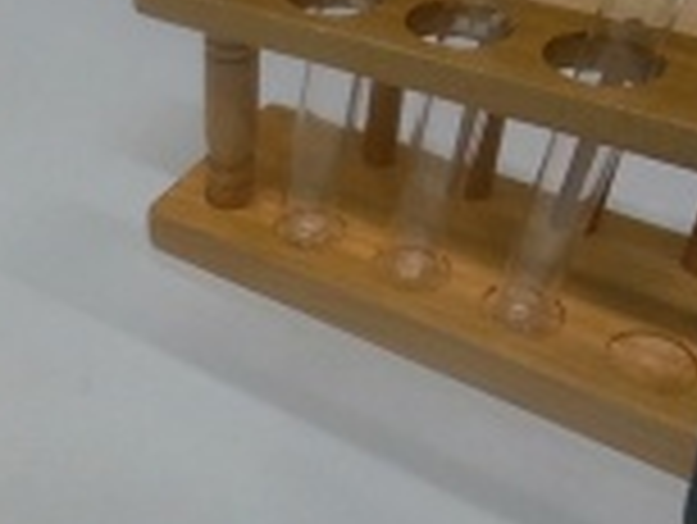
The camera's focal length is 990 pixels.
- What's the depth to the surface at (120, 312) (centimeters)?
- around 27 cm
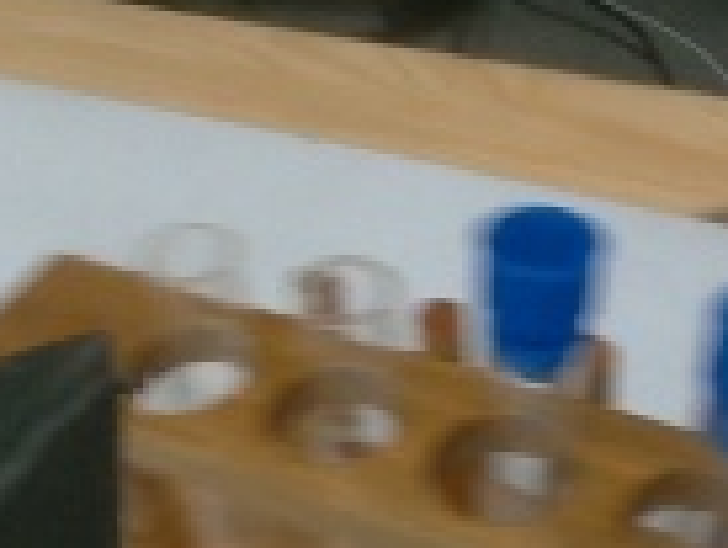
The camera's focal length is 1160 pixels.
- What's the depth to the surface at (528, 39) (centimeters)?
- around 171 cm
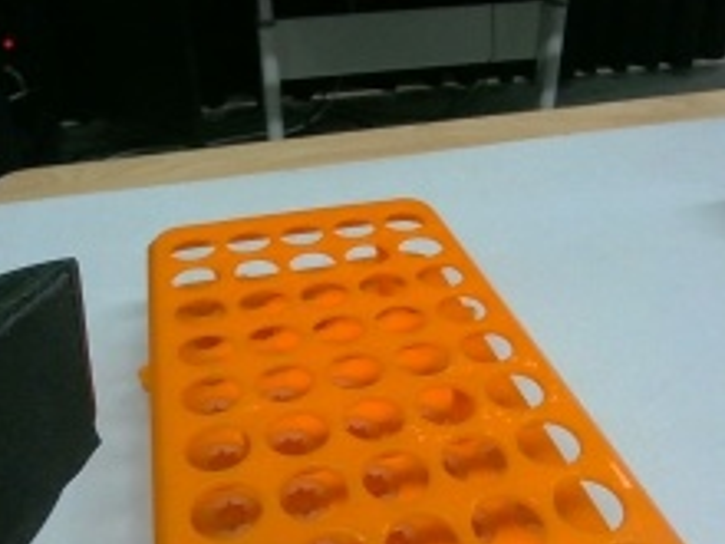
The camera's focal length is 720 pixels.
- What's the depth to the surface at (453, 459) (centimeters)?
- around 20 cm
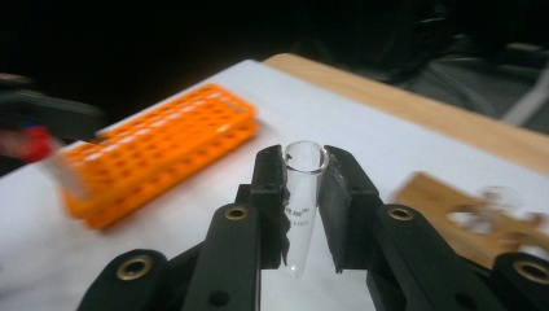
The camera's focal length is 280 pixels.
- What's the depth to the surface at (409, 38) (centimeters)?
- around 142 cm
